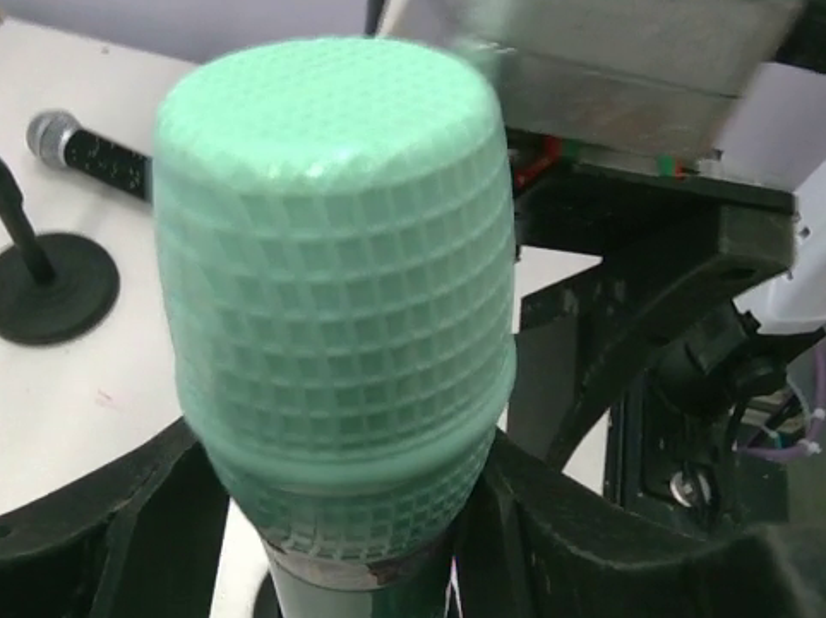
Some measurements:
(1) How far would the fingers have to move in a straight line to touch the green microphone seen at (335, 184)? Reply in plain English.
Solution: From the fingertips, the distance to the green microphone comes to 10 centimetres.
